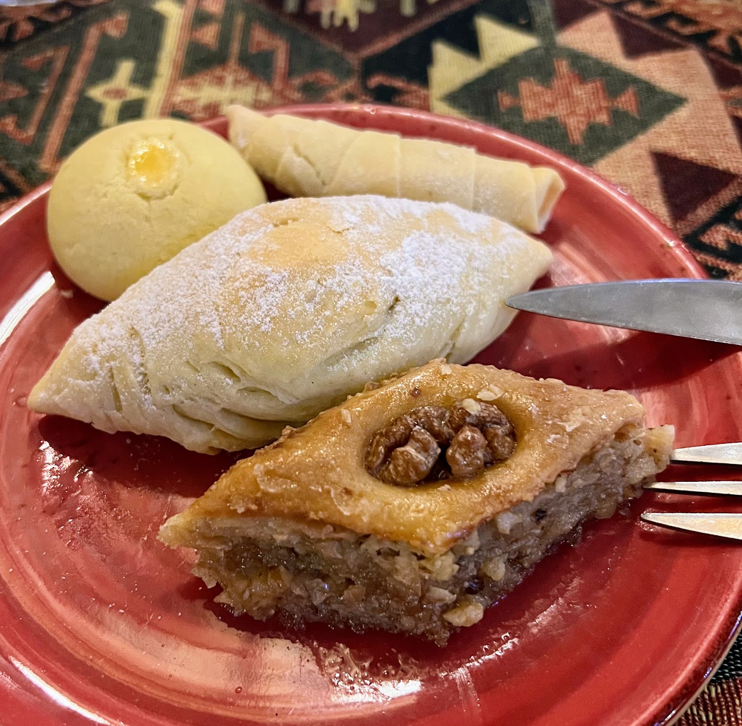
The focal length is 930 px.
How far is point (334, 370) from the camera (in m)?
0.187
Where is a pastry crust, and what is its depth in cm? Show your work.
Pixel: (288, 319)
Opposite edges: (28, 404), (536, 240)
Apparent span = √((536 - 28)² + (404 - 240)²) = 534 px
Real span ≈ 11.0 cm
Depth = focal length · real span / apparent span = 930 · 11.0 / 534 = 19.2 cm
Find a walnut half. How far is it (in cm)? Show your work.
Pixel: (441, 443)
Opposite edges: (365, 459), (512, 427)
Apparent span = √((512 - 365)² + (459 - 427)²) = 150 px
Real span ≈ 2.8 cm
Depth = focal length · real span / apparent span = 930 · 2.8 / 150 = 17.4 cm
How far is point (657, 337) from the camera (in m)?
0.207
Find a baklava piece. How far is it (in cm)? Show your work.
Pixel: (419, 498)
Opposite edges: (197, 565), (668, 427)
Apparent span = √((668 - 197)² + (565 - 427)²) = 491 px
Real span ≈ 9.1 cm
Depth = focal length · real span / apparent span = 930 · 9.1 / 491 = 17.2 cm
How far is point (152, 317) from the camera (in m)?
0.190
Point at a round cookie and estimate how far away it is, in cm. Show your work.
Pixel: (143, 200)
Opposite edges: (51, 246), (237, 152)
Apparent span = √((237 - 51)² + (246 - 152)²) = 208 px
Real span ≈ 4.8 cm
Depth = focal length · real span / apparent span = 930 · 4.8 / 208 = 21.5 cm
